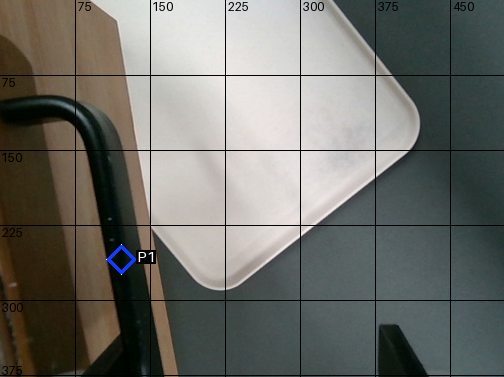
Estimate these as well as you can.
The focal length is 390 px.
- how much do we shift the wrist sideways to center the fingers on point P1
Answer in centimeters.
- About 3.9 centimeters left.
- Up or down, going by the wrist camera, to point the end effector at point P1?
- Up, in its own frame.
